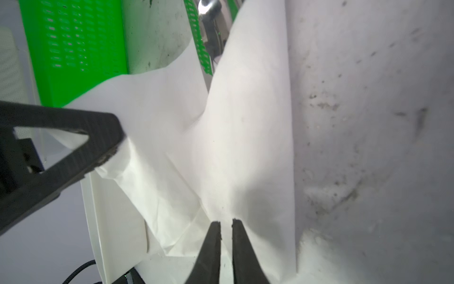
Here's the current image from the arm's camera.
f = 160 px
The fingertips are 3 centimetres off the work surface.
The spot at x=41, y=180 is 10 centimetres above the work surface.
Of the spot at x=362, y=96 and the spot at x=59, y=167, the spot at x=59, y=167 is higher.
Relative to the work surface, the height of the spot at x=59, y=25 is 7 centimetres.
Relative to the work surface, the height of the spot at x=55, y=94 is 9 centimetres.
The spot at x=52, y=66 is 9 centimetres above the work surface.
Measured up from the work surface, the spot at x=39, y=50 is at 9 centimetres.
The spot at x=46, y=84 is 9 centimetres above the work surface.
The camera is 9 centimetres above the work surface.
